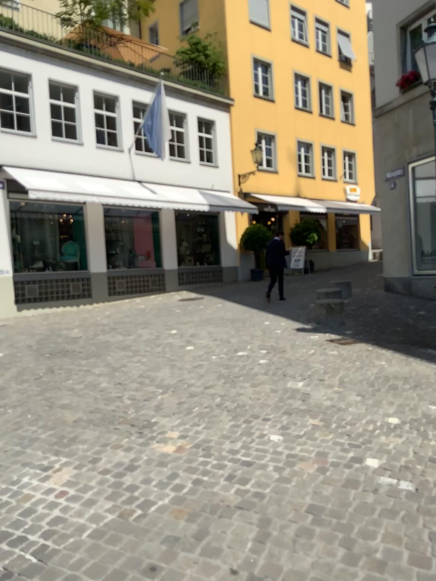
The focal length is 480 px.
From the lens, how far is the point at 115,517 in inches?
103

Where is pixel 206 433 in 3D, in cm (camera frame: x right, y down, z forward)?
(-9, 112, 367)

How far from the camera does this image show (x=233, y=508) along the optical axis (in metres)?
2.63

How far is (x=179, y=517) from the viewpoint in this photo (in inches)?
101

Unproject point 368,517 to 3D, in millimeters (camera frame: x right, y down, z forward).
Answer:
(781, 1199, 2498)

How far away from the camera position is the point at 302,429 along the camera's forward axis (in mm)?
3633

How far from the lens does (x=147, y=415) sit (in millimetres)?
4129

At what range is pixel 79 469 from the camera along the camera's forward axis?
316cm

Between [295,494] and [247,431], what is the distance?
946 mm

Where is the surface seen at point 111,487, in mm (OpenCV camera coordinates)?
(-659, 1220, 2918)

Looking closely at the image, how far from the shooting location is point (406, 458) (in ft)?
10.2

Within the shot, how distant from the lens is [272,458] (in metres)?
3.19

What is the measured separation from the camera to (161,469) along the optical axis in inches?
123

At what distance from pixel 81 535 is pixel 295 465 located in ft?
4.45
